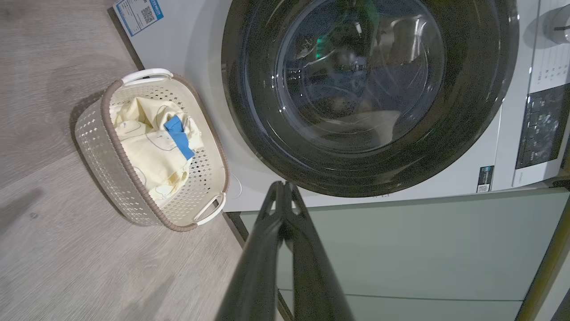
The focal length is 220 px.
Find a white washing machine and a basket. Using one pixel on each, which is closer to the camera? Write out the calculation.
White washing machine: pixel (383, 100), depth: about 41.5 cm
Basket: pixel (183, 214), depth: about 46.5 cm
Depths: 41.5 < 46.5
Closer: white washing machine
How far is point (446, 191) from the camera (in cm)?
44.8
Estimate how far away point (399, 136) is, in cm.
41.5
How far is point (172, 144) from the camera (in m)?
0.391
